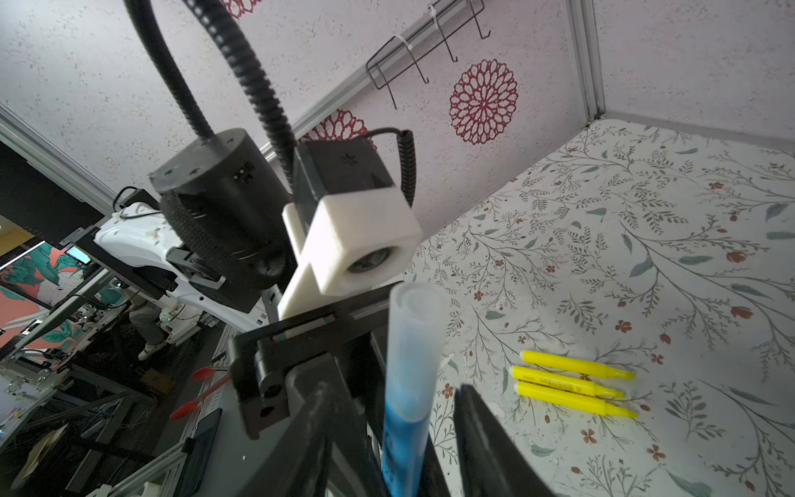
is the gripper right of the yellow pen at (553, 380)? No
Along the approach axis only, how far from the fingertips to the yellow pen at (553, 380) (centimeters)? The approach-axis offset between the TCP and the yellow pen at (553, 380) is 18.2 cm.
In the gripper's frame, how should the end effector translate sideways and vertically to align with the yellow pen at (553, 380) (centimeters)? The in-plane displacement from the gripper axis to the yellow pen at (553, 380) amounts to 20.0 cm to the right and 21.4 cm down.
